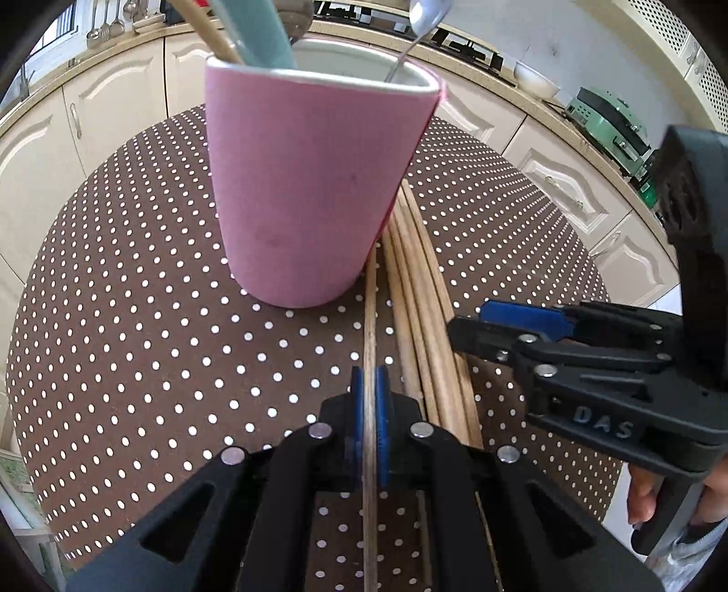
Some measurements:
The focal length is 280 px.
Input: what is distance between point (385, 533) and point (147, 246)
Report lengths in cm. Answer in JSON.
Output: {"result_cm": 19.6}
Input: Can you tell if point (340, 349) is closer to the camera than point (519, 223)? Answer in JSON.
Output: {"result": true}
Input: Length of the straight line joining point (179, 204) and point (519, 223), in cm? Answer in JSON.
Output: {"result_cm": 29.2}
